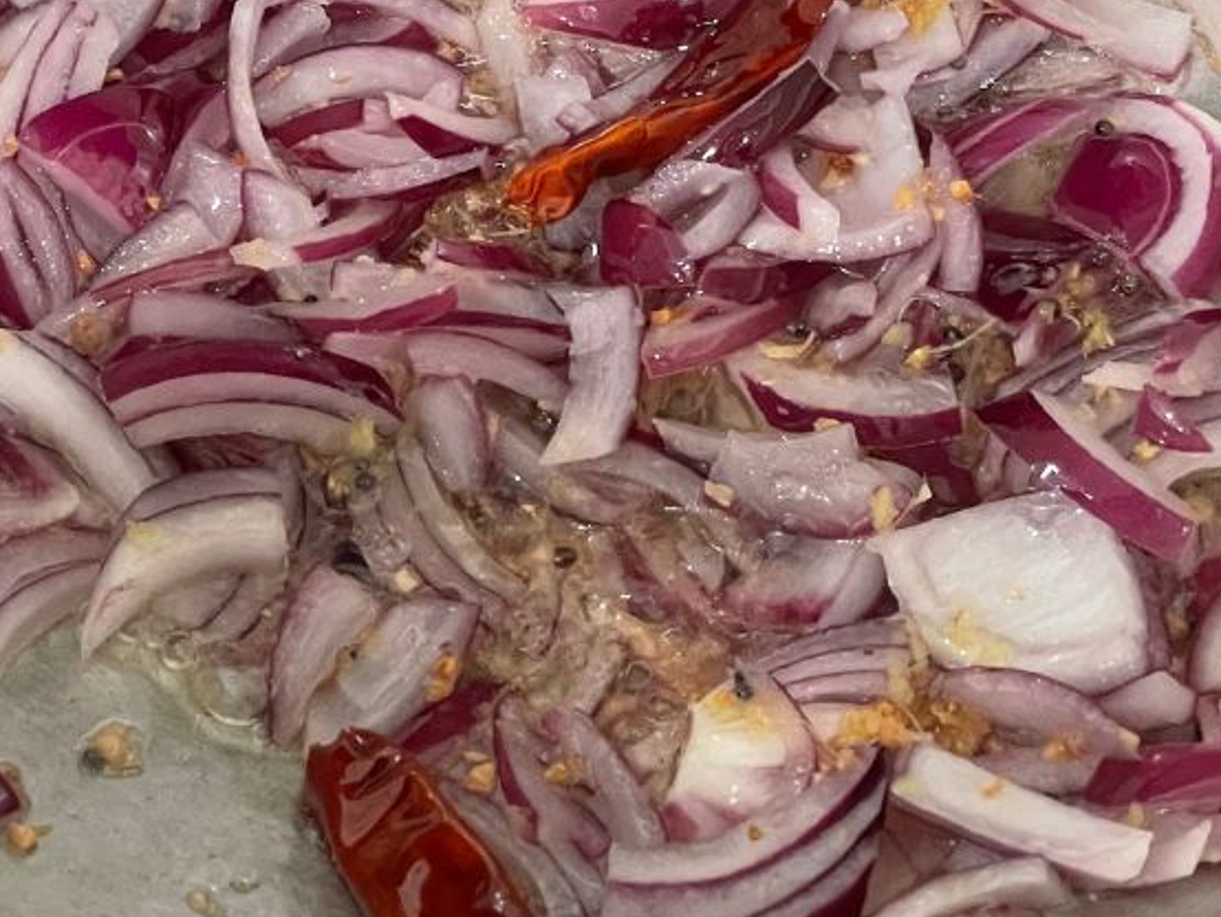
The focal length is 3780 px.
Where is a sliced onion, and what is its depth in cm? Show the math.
Location: (1023, 591)
Edges: (876, 547), (1149, 629)
Apparent size = √((1149 - 876)² + (629 - 547)²) = 285 px
True size ≈ 3.0 cm
Depth = focal length · true size / apparent size = 3780 · 3.0 / 285 = 39.8 cm
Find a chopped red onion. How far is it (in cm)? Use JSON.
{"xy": [585, 391], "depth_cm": 41.1}
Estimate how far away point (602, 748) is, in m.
0.393
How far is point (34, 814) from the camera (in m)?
0.392
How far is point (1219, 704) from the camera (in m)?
0.396
